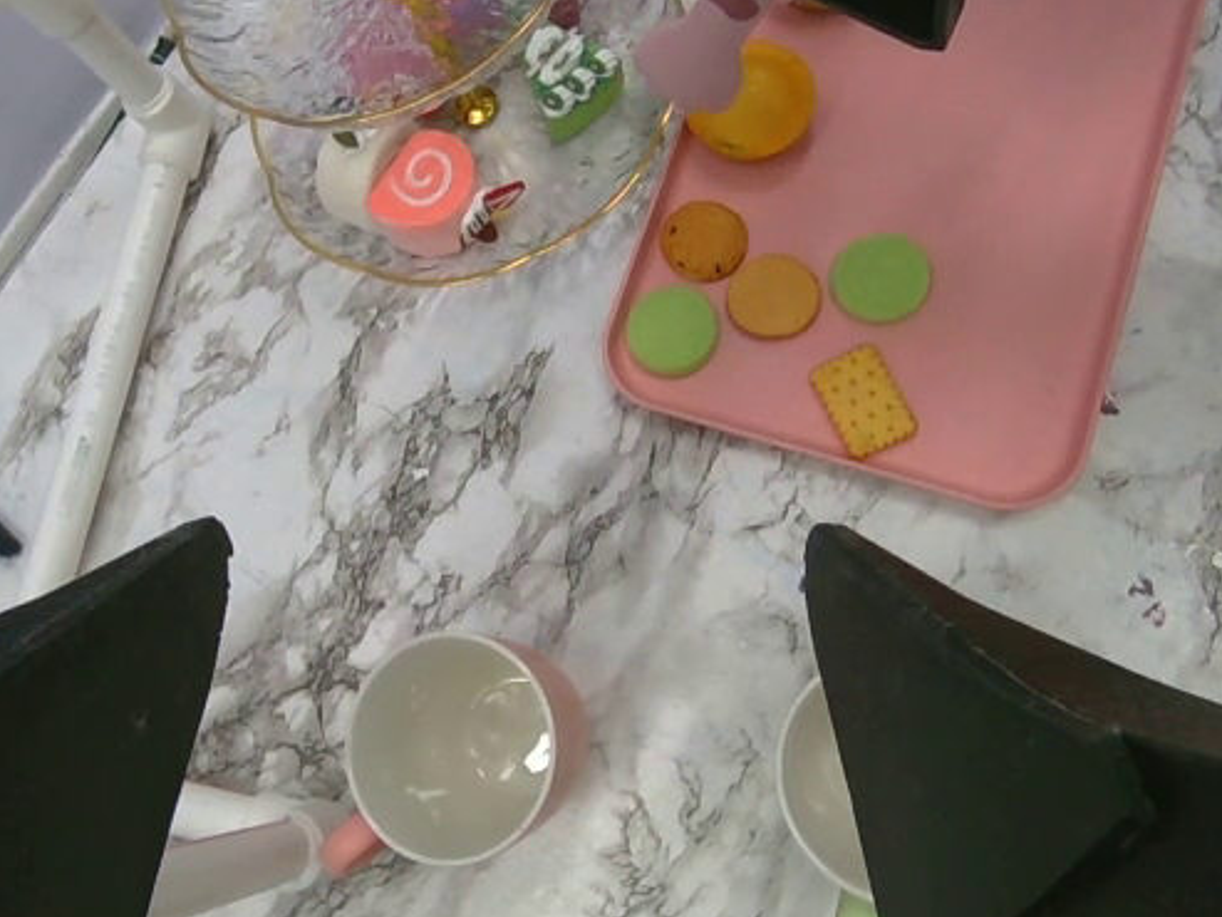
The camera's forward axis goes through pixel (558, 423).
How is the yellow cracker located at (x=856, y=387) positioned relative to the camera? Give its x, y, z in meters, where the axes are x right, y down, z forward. (0.136, -0.016, 0.443)
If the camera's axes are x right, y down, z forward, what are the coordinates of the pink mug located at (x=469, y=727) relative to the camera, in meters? (-0.040, 0.138, 0.441)
